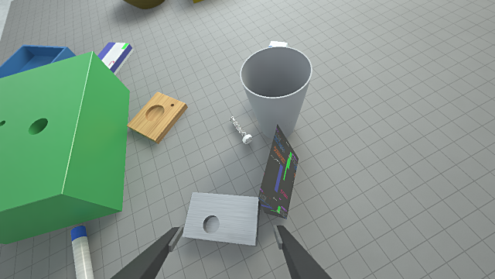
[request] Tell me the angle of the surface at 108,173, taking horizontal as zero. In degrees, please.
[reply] approx. 90 deg
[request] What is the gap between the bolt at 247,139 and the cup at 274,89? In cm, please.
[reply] approx. 1.4 cm
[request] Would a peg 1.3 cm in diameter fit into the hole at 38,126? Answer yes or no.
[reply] yes
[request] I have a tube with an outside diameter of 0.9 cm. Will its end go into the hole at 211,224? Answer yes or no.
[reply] yes
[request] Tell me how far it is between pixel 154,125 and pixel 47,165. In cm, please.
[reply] approx. 10.9 cm
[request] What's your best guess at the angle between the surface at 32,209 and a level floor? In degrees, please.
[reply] approx. 90 deg
